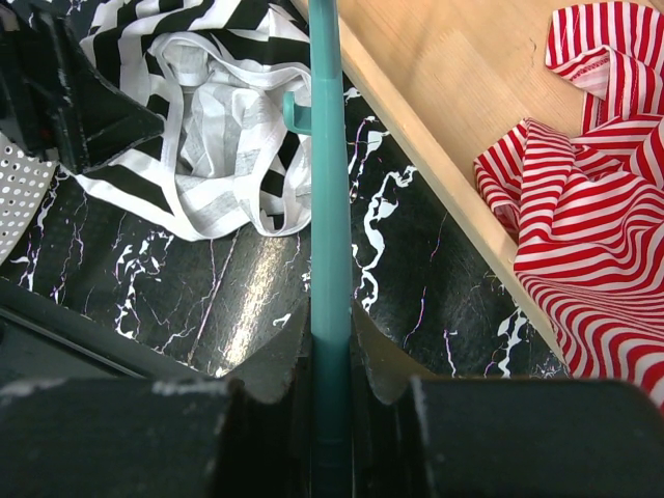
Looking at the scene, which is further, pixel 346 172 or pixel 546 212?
pixel 546 212

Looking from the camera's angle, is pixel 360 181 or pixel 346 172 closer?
pixel 346 172

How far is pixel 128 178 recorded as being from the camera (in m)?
0.342

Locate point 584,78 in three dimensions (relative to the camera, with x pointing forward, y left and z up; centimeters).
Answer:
(30.6, -18.9, 13.3)

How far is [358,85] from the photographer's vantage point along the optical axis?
0.344 meters

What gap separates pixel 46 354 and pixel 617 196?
0.505 m

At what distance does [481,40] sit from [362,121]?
119mm

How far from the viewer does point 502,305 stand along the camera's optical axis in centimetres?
33.1

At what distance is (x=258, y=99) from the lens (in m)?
0.310

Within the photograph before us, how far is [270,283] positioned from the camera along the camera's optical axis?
0.368m

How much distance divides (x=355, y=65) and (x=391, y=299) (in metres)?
0.190

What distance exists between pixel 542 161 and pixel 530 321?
13.6 cm

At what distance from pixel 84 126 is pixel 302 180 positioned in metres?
0.163

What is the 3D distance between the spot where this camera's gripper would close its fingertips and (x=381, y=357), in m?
0.062

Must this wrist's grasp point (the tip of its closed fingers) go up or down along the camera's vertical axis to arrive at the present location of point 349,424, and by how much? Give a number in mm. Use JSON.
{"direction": "down", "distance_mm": 21}

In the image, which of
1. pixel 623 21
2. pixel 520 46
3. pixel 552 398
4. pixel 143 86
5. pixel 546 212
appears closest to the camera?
pixel 552 398

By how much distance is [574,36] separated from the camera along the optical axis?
308 millimetres

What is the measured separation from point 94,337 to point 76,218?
12.2 cm

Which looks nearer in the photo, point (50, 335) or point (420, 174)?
point (420, 174)

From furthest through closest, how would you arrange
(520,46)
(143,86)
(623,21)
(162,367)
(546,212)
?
(162,367), (143,86), (520,46), (623,21), (546,212)

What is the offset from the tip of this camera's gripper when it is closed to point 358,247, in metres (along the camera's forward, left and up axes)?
(0.206, -0.021, 0.025)

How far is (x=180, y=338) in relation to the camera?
382 millimetres

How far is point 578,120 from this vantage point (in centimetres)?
32.0

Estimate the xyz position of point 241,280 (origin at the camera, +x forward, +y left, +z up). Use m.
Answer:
(0.374, 0.087, -0.025)

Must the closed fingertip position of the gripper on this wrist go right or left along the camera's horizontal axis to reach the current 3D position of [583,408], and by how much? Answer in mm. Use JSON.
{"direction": "right", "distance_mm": 21}

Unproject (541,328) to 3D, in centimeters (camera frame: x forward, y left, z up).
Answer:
(31.5, -16.0, -5.8)

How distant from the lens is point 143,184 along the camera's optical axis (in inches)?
13.26
